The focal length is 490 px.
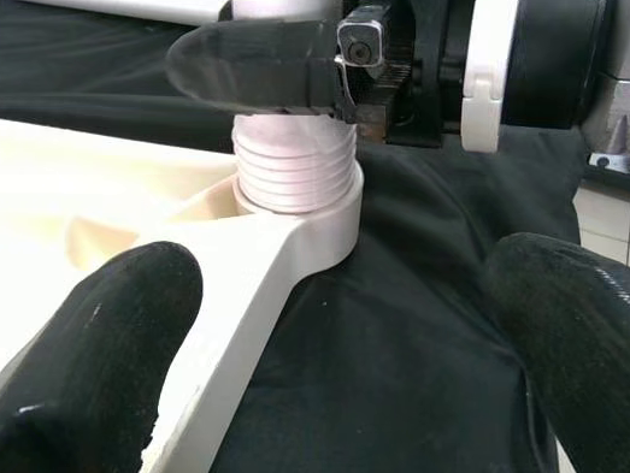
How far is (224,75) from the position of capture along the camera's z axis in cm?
14.5

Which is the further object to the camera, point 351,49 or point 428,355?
point 428,355

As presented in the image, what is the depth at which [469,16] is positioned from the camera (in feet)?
0.406

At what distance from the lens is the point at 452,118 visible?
0.140 metres

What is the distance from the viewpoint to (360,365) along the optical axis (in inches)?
8.33

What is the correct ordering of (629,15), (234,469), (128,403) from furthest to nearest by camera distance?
(234,469), (629,15), (128,403)

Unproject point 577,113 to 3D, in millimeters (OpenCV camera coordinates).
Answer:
(67, -31, 127)

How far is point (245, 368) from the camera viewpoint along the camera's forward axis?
0.189 meters

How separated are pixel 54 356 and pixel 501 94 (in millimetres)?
114

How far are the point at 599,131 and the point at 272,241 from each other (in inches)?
4.97

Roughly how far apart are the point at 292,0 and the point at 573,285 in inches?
4.87

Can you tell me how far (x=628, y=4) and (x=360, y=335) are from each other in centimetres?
15.6

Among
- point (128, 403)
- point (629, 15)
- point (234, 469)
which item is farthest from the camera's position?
point (234, 469)

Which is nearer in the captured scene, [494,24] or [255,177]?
[494,24]

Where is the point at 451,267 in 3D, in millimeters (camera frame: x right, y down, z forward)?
(69, 16, 252)

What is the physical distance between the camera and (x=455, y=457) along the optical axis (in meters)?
0.185

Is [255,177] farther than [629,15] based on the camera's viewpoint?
Yes

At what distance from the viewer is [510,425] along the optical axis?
0.193 metres

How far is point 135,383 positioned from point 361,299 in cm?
17.4

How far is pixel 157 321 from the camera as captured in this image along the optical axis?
79 millimetres

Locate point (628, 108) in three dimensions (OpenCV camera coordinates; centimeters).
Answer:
(7.4, -3.0, 11.7)

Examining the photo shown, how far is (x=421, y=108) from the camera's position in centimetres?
13.8

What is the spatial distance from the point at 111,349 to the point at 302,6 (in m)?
0.130
